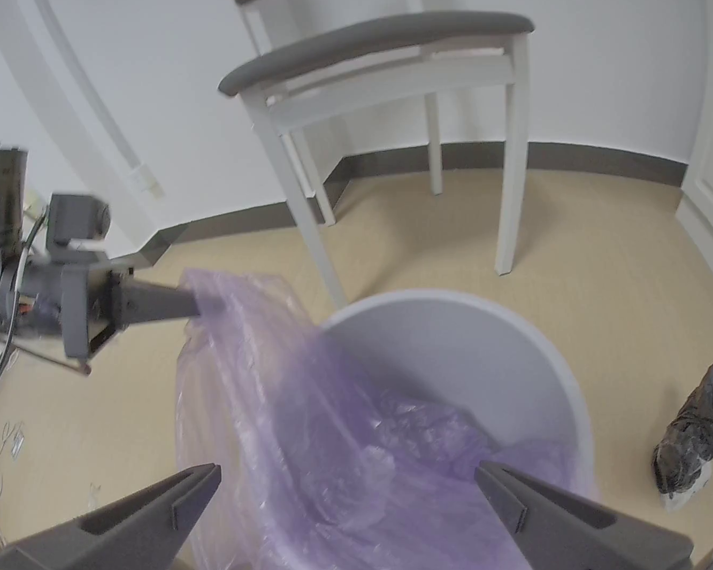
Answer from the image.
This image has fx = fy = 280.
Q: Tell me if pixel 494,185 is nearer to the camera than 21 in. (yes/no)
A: No
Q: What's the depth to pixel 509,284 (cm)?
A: Approximately 51.0 cm
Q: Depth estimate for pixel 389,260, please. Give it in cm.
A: Approximately 64.4 cm
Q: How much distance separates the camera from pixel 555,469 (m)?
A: Approximately 0.127 m
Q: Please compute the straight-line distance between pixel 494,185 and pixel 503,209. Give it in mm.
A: Approximately 392 mm
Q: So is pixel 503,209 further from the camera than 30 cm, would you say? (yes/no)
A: Yes
